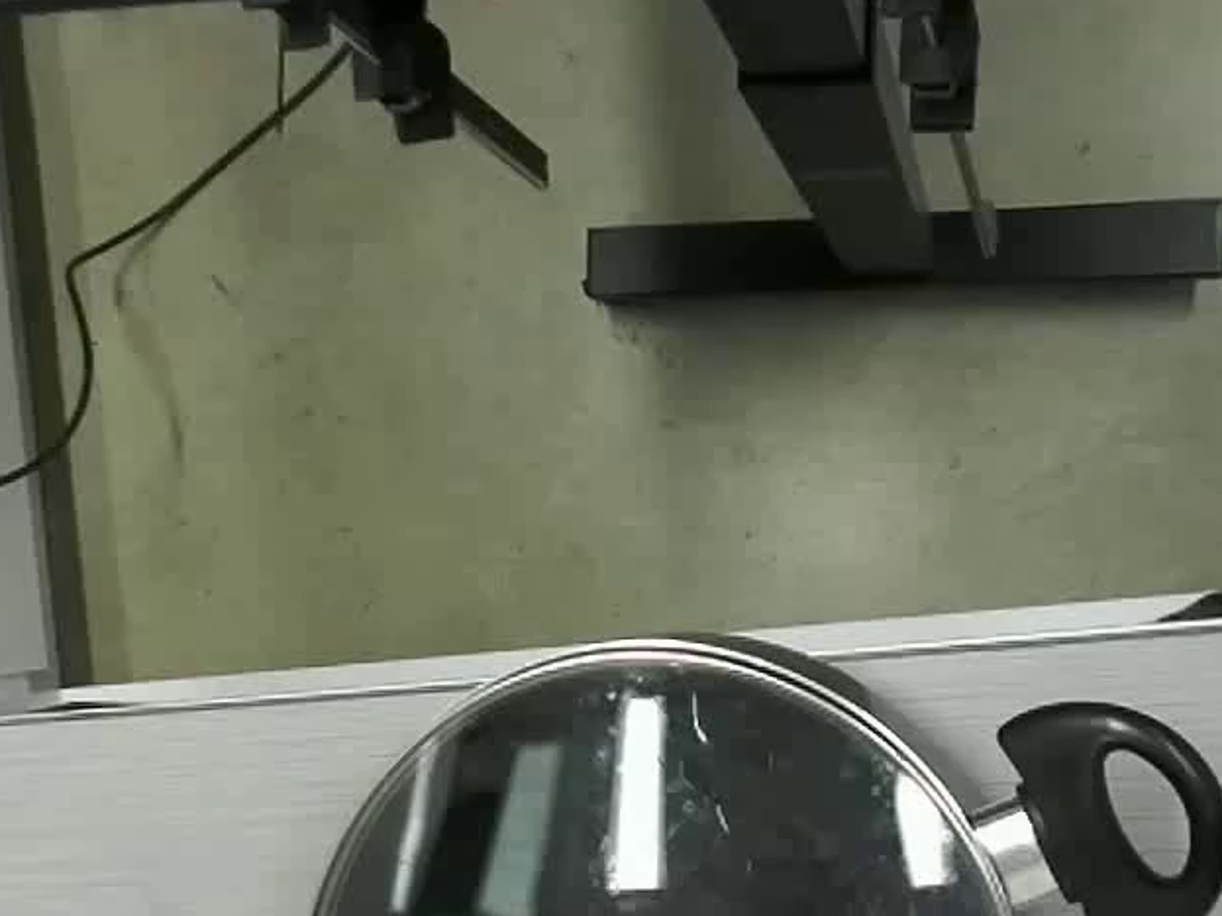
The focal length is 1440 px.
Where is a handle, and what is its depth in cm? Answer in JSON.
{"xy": [1138, 903], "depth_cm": 44.8}
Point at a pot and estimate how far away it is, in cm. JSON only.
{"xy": [746, 864], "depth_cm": 50.5}
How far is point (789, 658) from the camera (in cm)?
51.0
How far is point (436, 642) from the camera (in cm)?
167.0
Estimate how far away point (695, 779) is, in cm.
50.7
